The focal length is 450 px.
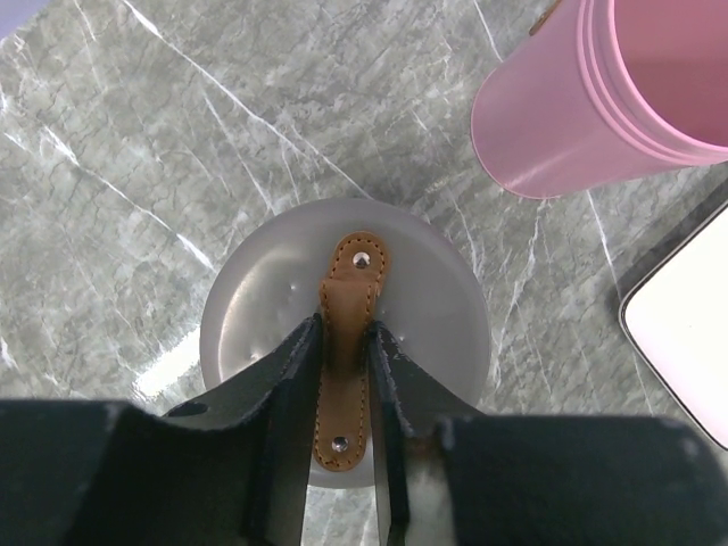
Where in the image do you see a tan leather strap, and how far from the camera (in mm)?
(356,266), 147 mm

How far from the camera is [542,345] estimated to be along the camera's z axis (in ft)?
1.100

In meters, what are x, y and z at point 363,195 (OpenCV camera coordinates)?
(0.001, -0.057, 0.316)

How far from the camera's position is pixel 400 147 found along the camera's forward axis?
31.6 centimetres

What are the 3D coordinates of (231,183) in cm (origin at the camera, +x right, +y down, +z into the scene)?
(-9.0, -6.3, 30.6)

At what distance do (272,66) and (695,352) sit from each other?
37.0 cm

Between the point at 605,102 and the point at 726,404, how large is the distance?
0.904ft

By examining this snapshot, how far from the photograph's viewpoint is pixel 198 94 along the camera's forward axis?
30.1cm

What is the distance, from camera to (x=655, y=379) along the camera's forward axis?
0.346 metres

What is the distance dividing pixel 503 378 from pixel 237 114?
27.0 centimetres

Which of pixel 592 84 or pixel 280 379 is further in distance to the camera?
pixel 592 84

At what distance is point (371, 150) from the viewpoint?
31.4 centimetres

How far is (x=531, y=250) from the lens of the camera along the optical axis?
33.0 cm

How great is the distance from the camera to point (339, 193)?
1.030 feet

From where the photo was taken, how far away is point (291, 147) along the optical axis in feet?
1.013

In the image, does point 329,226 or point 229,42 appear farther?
point 229,42

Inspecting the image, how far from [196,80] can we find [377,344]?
0.863 feet

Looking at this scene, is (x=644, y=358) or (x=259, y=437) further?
(x=644, y=358)

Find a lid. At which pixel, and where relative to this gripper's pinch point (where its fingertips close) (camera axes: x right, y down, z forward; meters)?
(438,330), offset (0.033, 0.002, 0.009)
